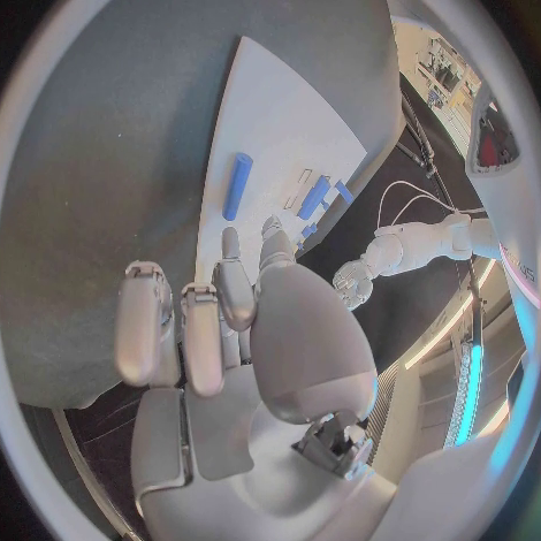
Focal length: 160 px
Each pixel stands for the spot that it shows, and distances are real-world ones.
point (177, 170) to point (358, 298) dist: 44 centimeters.
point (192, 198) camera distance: 11 centimeters.
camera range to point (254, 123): 10 centimeters.
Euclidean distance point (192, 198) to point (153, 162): 4 centimeters.
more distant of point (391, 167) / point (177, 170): Point (391, 167).
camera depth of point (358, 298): 38 centimeters.
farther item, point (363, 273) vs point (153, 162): Point (363, 273).
